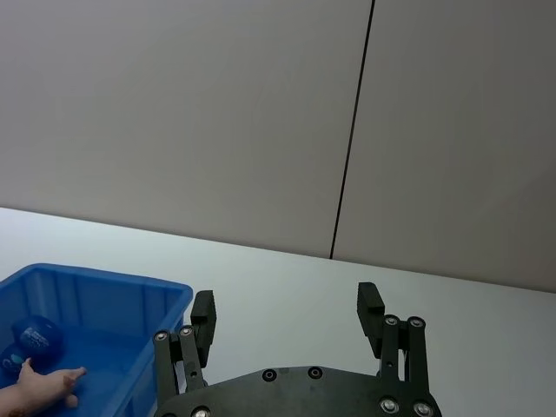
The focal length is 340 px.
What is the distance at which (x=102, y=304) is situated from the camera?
1.172ft

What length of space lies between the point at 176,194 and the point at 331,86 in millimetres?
314

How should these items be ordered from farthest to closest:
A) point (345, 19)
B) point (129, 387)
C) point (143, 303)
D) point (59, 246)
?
point (59, 246)
point (345, 19)
point (143, 303)
point (129, 387)

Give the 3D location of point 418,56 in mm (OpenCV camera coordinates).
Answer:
(193, -208, 464)

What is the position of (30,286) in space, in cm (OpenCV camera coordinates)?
(-25.3, 8.0, 34.8)

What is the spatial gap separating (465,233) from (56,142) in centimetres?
70.7

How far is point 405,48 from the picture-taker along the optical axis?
0.464 m

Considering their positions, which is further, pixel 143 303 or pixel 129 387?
pixel 143 303

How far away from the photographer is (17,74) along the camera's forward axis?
566mm

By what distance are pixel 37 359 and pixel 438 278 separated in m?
0.527

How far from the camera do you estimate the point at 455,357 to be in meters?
0.385

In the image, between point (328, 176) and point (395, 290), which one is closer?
point (395, 290)

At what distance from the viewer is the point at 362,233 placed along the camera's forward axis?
56.3 cm

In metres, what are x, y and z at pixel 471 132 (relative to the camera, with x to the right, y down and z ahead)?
(0.276, -0.108, 0.481)

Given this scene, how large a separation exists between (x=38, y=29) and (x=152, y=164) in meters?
0.269

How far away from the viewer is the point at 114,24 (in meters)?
0.519

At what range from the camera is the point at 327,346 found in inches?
15.29

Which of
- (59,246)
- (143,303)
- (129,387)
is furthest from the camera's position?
(59,246)

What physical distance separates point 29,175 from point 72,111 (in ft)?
0.538

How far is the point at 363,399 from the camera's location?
10.1cm

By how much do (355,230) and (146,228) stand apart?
378 millimetres

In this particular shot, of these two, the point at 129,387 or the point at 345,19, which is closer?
the point at 129,387

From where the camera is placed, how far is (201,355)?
14.3cm
